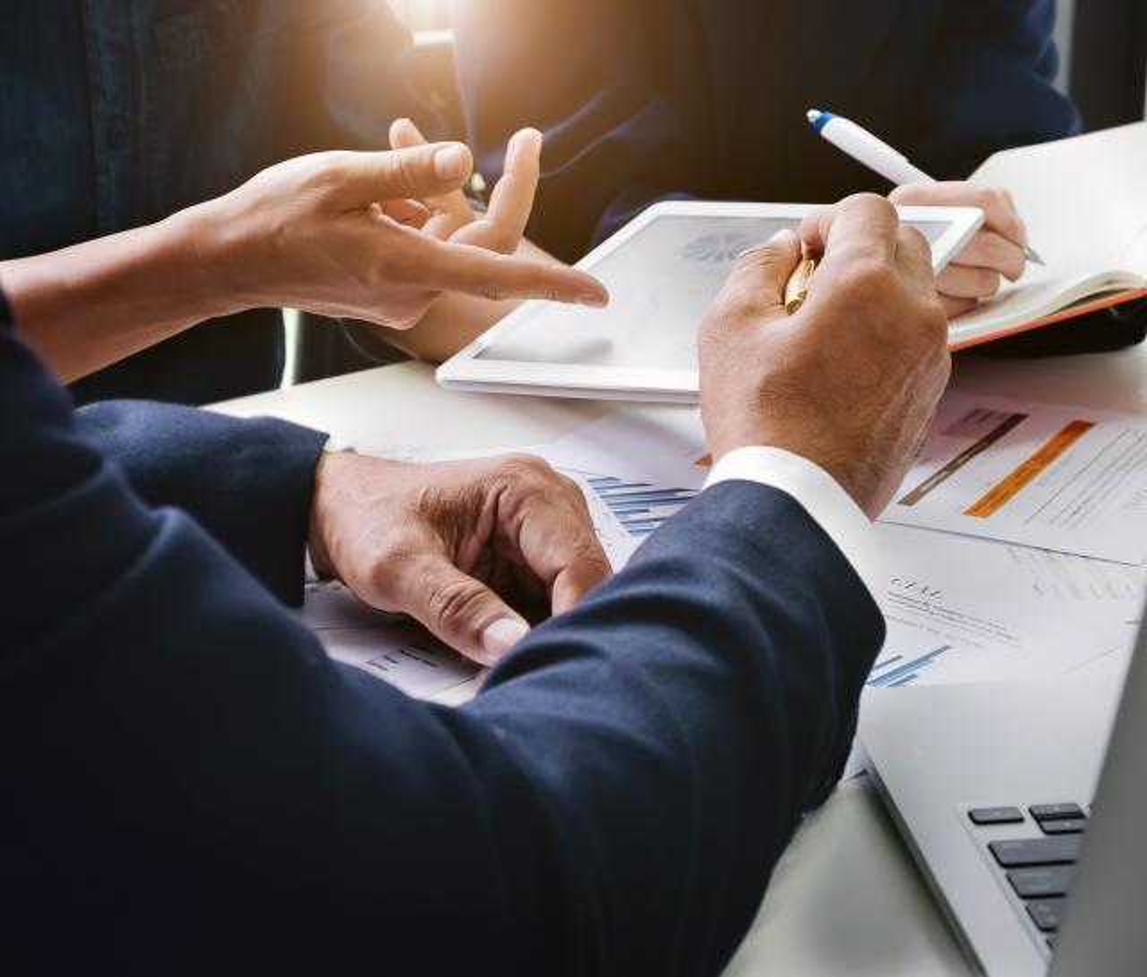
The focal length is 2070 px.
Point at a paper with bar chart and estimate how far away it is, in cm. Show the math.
Location: (981, 615)
Opposite edges: (884, 597), (1128, 640)
Apparent size = sqrt((1128 - 884)^2 + (640 - 597)^2) = 248 px
True size: about 9.6 cm
Depth = focal length * true size / apparent size = 2070 * 9.6 / 248 = 80.1 cm
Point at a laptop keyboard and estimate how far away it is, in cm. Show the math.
Location: (1036, 855)
Opposite edges: (1026, 809), (1052, 945)
Apparent size = sqrt((1052 - 1026)^2 + (945 - 809)^2) = 138 px
True size: about 4.4 cm
Depth = focal length * true size / apparent size = 2070 * 4.4 / 138 = 66.0 cm
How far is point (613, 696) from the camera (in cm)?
61.0
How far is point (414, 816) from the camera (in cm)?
55.8
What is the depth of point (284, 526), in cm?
86.0
